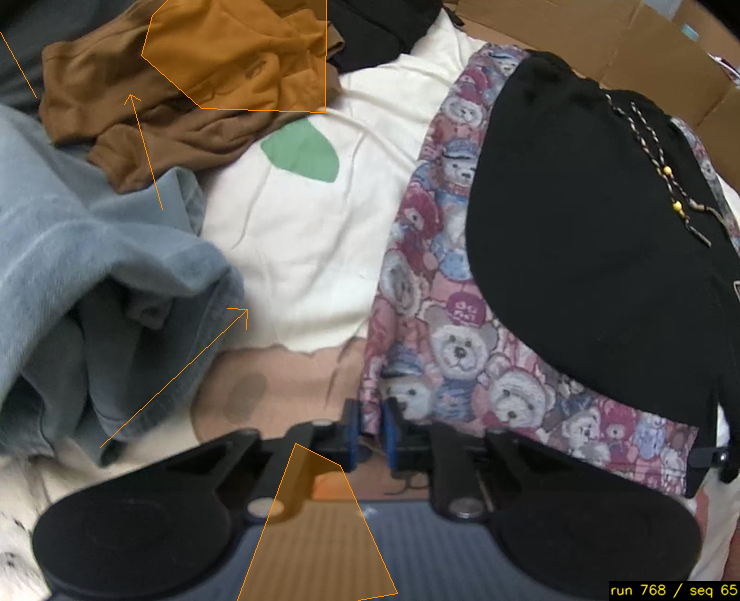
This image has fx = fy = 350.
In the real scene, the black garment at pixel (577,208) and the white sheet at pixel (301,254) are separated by 21 centimetres, point to point.
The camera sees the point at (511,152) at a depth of 23 centimetres.
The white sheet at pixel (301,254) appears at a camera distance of 20 centimetres.
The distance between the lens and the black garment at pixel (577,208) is 22 centimetres.
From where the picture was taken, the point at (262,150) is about 22 centimetres away.
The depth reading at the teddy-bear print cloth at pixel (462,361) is 18 centimetres.
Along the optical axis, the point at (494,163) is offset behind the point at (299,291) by 4 centimetres.
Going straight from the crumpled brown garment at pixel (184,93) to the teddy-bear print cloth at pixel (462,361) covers 29 centimetres.
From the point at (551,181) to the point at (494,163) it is 5 centimetres.
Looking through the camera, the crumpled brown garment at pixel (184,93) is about 20 centimetres away.
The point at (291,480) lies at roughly 7 centimetres from the camera.
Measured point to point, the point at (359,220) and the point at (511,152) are 14 centimetres apart.
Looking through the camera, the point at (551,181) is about 22 centimetres away.
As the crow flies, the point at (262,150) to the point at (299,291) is 11 centimetres.
